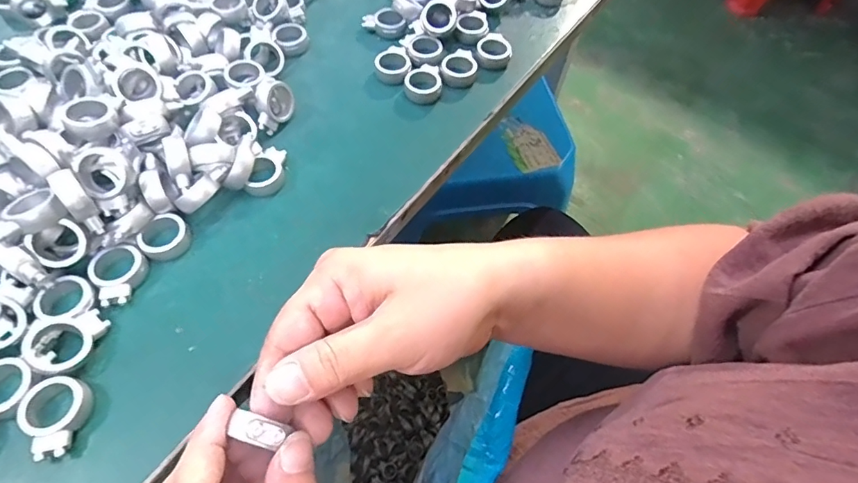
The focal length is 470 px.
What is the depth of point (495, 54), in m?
0.35
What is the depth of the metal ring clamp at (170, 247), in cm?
26.0
